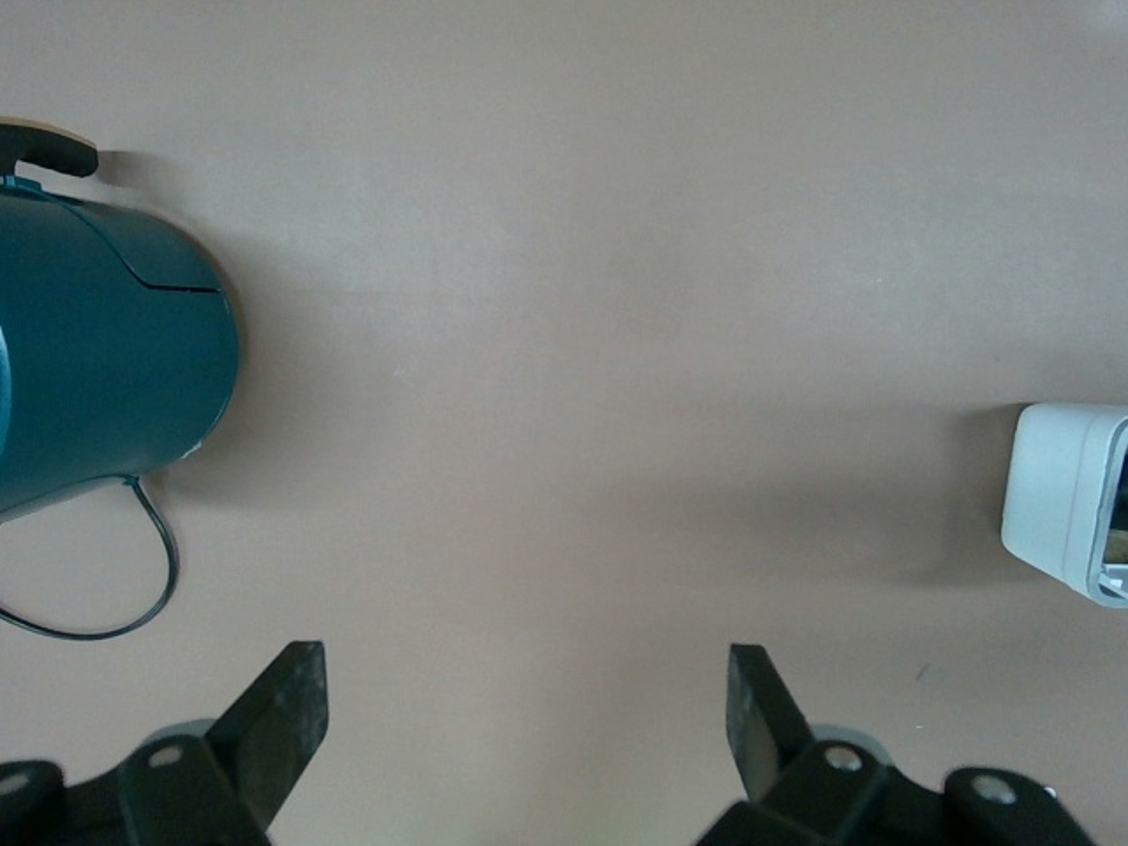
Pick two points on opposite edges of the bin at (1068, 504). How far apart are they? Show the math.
True size ~ 14.6 cm
Opposite edges: (1063, 404), (1063, 582)
Size in pixels = 582 - 404 = 178 px
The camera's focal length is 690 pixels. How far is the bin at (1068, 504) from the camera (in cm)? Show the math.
Depth = focal length * true size / size in pixels = 690 * 14.6 / 178 = 56.6 cm
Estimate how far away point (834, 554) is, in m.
0.633
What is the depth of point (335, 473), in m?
0.622
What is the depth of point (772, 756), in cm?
11.9
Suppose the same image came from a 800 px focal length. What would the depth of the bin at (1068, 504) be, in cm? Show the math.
Depth = focal length * true size / size in pixels = 800 * 14.6 / 178 = 65.6 cm
